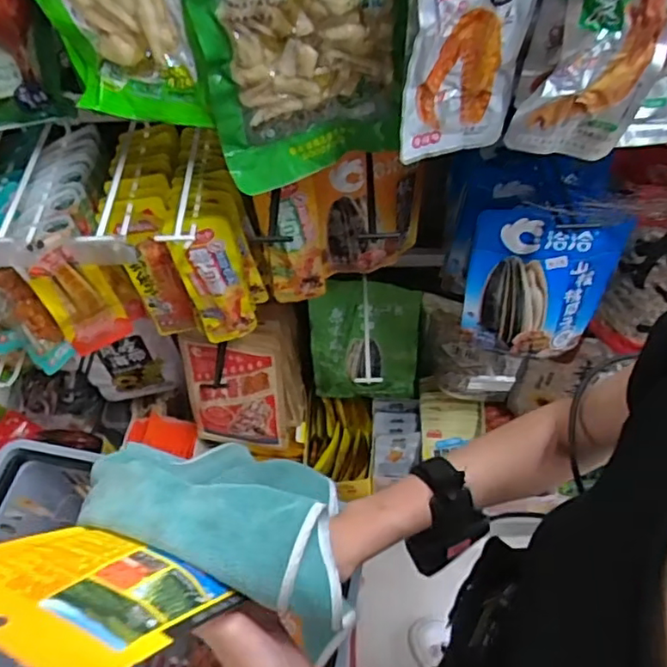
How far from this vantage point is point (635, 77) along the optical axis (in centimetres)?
43.4

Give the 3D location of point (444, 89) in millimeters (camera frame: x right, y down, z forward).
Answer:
(86, -189, 468)

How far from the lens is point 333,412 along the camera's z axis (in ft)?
3.79

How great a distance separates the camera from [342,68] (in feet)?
1.70

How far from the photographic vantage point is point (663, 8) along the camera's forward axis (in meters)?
0.41

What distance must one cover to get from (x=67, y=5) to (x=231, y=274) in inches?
12.27

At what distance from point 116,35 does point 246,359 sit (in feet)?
1.74

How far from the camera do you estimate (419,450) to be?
116.5 cm

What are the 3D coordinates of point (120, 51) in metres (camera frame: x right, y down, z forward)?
(-0.184, -0.244, 0.521)

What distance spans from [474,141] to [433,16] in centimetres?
12.4

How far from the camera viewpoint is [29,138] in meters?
0.71

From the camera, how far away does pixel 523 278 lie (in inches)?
26.53

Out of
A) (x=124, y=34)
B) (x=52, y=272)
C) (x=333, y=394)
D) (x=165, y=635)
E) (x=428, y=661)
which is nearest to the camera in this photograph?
(x=165, y=635)

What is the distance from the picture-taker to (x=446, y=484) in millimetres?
474

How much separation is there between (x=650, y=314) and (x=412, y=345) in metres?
0.40

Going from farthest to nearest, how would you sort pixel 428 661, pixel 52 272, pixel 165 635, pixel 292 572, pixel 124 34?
pixel 428 661
pixel 52 272
pixel 124 34
pixel 292 572
pixel 165 635

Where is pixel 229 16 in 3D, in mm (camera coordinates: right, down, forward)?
(-83, -254, 483)

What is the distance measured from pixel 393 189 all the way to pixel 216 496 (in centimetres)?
47.5

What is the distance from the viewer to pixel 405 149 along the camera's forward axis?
0.50 metres

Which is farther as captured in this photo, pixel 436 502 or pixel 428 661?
pixel 428 661

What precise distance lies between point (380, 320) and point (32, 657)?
0.78 m

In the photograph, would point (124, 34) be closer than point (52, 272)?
Yes

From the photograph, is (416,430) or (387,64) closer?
(387,64)
